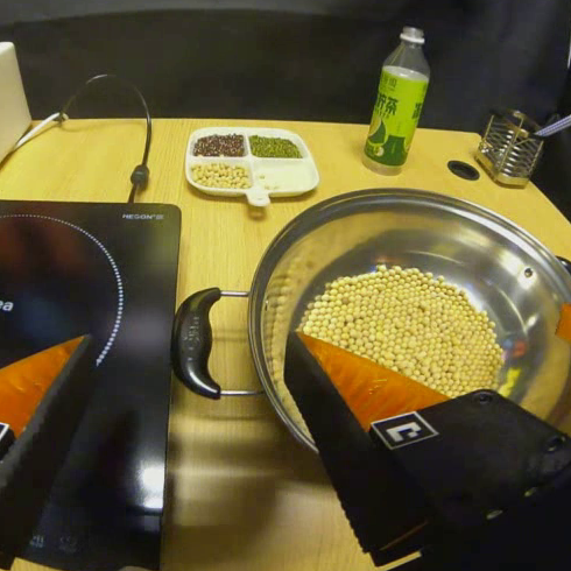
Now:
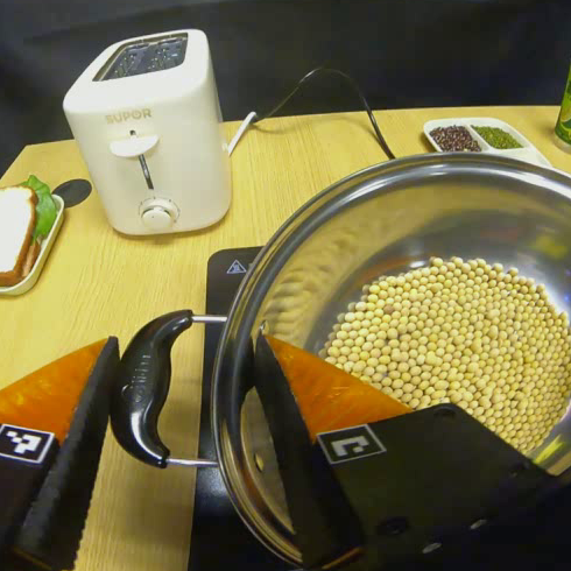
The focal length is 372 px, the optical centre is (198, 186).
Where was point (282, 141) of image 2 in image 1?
[70, 137]
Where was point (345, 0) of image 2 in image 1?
[163, 16]
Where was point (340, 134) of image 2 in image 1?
[122, 135]
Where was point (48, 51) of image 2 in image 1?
out of view
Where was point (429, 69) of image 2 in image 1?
[253, 83]
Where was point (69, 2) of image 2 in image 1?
out of view
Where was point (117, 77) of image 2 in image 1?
out of view
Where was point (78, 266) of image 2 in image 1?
out of view
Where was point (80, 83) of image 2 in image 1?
out of view
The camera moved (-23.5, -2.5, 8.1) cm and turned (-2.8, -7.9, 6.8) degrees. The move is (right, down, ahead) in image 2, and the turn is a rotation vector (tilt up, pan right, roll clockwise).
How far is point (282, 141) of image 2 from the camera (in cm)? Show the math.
Same point in image 1: (70, 137)
Lens distortion: too large to triangulate
Depth ≈ 45.4 cm
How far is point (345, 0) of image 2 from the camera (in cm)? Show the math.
Same point in image 1: (163, 16)
Lens distortion: too large to triangulate
Depth ≈ 45.1 cm
